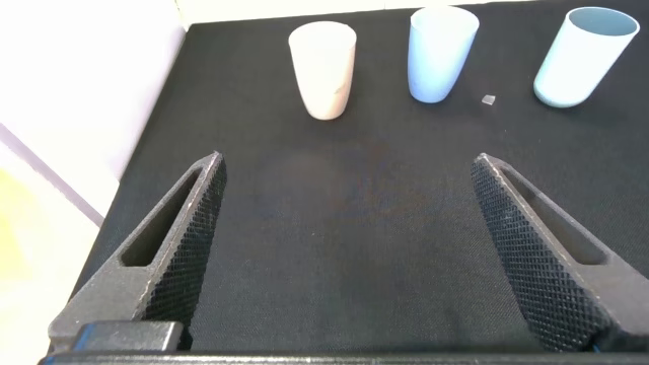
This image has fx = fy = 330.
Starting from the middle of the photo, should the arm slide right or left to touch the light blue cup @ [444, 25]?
Right.

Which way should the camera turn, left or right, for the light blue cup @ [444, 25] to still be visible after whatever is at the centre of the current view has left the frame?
Right.

